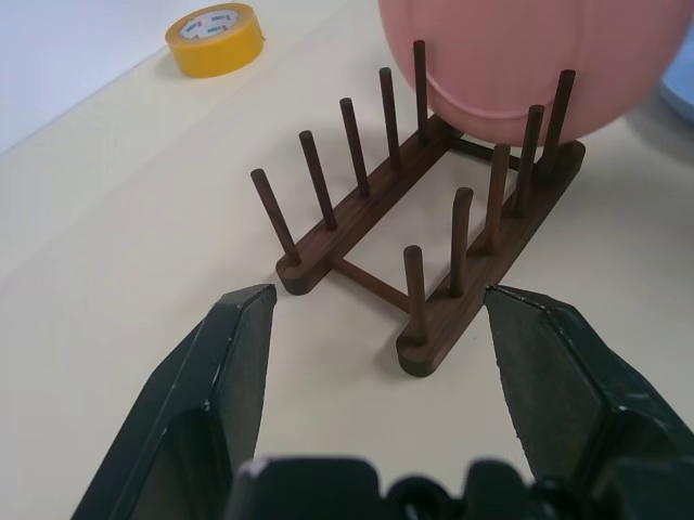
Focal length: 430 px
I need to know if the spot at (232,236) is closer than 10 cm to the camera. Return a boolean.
False
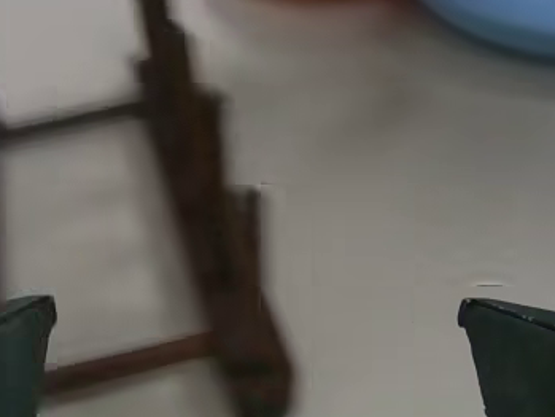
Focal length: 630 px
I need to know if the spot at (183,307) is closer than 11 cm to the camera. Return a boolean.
False
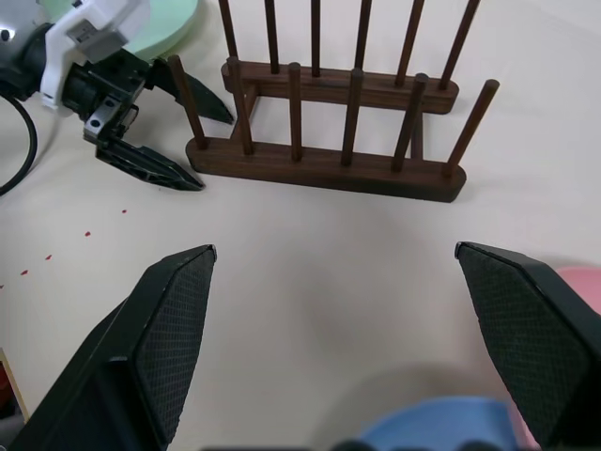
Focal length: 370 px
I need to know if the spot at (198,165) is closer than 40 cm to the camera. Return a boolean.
True
